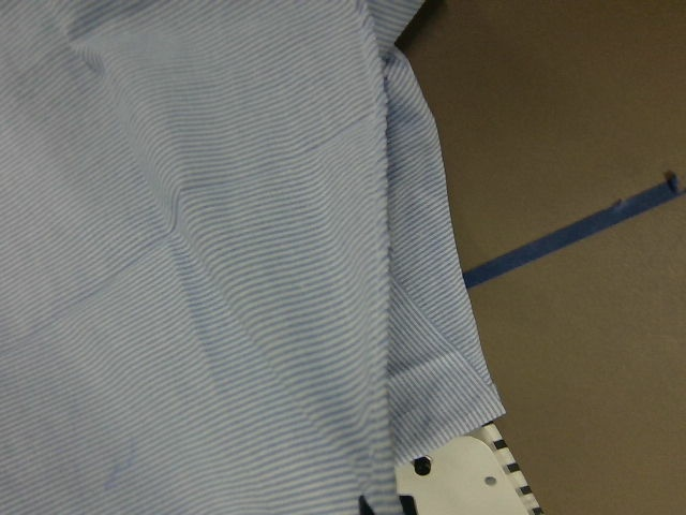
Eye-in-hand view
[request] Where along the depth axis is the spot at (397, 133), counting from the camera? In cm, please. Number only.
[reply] 24.0
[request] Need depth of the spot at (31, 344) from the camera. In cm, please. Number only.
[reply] 26.9
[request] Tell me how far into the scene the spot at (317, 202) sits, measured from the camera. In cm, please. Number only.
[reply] 21.0
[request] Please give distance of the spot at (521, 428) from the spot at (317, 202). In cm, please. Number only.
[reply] 18.8
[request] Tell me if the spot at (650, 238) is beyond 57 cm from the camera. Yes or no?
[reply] no
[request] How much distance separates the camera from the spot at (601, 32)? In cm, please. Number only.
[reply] 21.6
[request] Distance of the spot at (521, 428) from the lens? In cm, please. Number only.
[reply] 29.1
